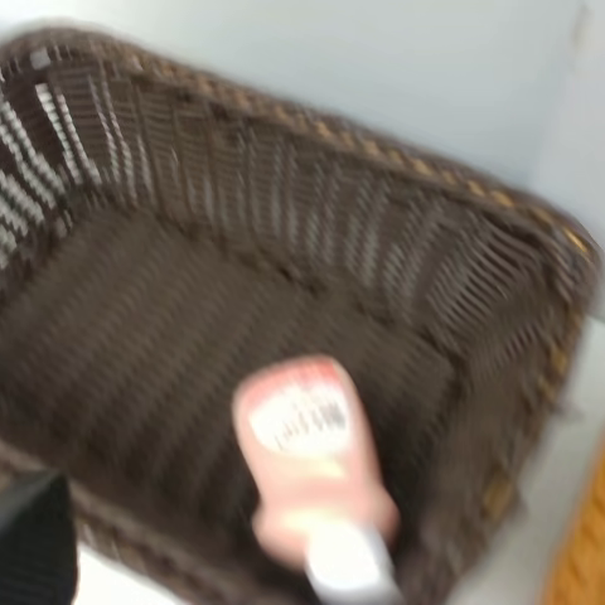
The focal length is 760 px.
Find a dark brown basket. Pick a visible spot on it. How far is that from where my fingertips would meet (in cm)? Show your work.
Where the fingertips would meet: at (360, 503), depth ≈ 12.0 cm
Dark brown basket: at (183, 203), depth ≈ 41.4 cm
Forward = object depth - fingertip depth = 41.4 - 12.0 = 29.4 cm
Right of the fingertips ≈ -8.5 cm
Down from the fingertips ≈ -8.8 cm
Total distance = sqrt(forward^2 + right^2 + down^2) = sqrt(29.4^2 + (-8.5)^2 + (-8.8)^2) = 31.8 cm
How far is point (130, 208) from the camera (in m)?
0.431
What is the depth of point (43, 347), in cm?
39.6
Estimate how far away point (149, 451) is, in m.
0.371
